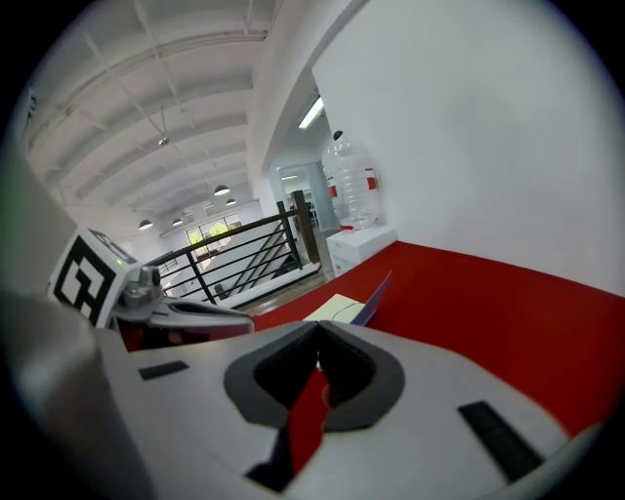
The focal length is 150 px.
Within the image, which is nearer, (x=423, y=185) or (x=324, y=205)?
(x=423, y=185)

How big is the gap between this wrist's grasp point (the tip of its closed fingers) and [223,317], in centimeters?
8.5

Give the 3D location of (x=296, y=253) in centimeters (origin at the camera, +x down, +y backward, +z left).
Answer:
(6.6, -226.9, 29.4)

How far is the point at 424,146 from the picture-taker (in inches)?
17.17

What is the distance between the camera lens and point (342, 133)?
631mm

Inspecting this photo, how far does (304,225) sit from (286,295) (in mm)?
1057

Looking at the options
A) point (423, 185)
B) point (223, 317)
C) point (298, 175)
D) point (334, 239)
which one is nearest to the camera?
point (223, 317)

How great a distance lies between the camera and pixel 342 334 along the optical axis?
84 mm

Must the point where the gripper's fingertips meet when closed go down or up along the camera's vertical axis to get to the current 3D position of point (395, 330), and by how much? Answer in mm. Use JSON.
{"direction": "down", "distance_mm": 138}

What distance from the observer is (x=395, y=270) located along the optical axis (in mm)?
514

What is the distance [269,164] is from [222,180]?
319.3 centimetres

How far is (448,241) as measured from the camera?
0.494 m

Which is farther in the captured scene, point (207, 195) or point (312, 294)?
point (207, 195)

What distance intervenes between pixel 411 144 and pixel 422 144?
51 mm

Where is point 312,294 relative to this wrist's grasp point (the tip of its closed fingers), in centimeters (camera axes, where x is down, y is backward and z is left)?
(11.5, -42.5, 0.5)

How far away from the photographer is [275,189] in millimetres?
4025

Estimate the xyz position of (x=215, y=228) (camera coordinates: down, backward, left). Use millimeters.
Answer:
(-816, -5009, 3846)

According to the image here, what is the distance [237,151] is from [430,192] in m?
5.766

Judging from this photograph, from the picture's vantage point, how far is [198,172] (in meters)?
4.145

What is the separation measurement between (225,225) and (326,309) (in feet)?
19.564

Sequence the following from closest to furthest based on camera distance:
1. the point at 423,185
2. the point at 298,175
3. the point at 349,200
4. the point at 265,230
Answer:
1. the point at 423,185
2. the point at 349,200
3. the point at 265,230
4. the point at 298,175

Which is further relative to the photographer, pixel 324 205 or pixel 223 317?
pixel 324 205

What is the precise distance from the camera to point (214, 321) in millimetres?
110

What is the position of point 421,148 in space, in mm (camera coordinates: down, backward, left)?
(-406, -451, -429)

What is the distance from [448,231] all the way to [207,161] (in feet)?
19.855

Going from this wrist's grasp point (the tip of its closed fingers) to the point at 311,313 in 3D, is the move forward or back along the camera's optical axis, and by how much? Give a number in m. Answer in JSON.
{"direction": "forward", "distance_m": 0.328}

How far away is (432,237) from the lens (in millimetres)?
562
